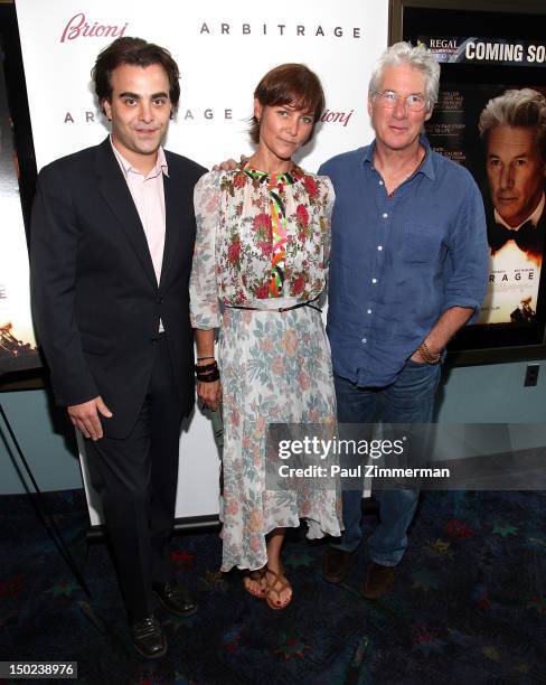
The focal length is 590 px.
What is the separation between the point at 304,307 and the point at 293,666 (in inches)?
49.8

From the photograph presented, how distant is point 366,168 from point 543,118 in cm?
116

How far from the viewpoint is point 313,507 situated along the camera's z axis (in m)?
2.27

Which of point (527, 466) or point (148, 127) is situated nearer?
point (148, 127)

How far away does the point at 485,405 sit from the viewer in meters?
3.40

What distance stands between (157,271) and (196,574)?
140cm

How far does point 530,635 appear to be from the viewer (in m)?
2.21

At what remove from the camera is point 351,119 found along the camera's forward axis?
2445 millimetres

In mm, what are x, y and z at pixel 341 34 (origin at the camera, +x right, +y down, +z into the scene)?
(269, -1206, 2316)

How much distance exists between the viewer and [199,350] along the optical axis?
207 cm

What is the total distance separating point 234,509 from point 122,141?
1.31 m

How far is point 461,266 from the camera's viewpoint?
206 cm

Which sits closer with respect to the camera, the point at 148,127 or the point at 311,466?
the point at 148,127

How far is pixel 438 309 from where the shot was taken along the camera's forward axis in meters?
2.11

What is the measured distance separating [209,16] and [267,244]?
965 mm

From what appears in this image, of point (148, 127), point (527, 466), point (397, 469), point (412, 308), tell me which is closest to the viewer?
point (148, 127)

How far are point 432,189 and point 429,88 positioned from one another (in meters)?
0.32

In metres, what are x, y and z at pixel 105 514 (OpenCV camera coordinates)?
(-0.58, 0.59, 2.05)

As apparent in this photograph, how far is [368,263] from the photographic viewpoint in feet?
6.75

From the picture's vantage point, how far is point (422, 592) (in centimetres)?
242

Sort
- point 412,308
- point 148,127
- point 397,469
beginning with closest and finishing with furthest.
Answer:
point 148,127
point 412,308
point 397,469

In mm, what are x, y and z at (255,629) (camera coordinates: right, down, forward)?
(-66, 1089, 2248)
